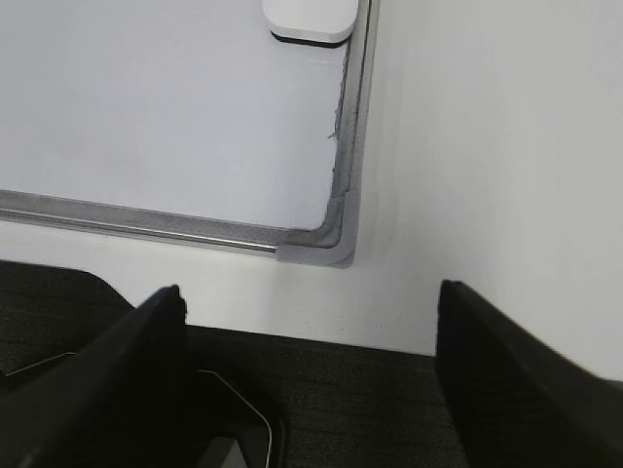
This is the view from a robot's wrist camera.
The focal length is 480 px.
Question: Is point <384, 91> or is point <131, 446> the farther one from the camera?
Answer: point <384, 91>

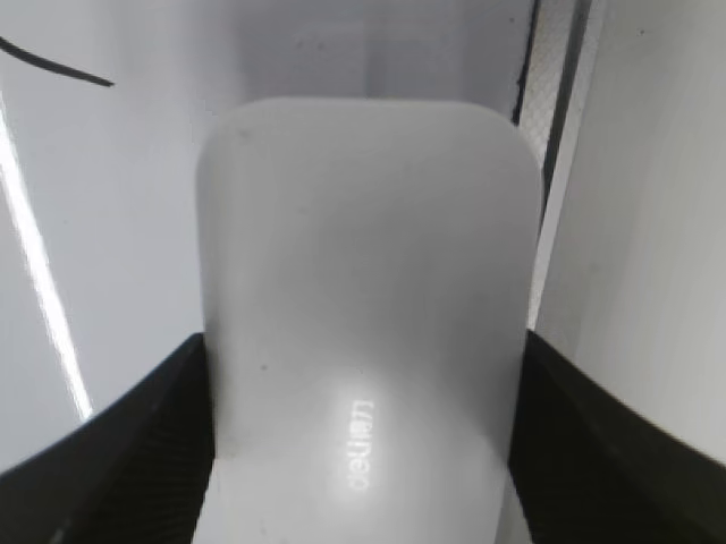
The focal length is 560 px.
Question: Is point <515, 433> or is point <52, 92> the farther one from the camera?
Answer: point <52, 92>

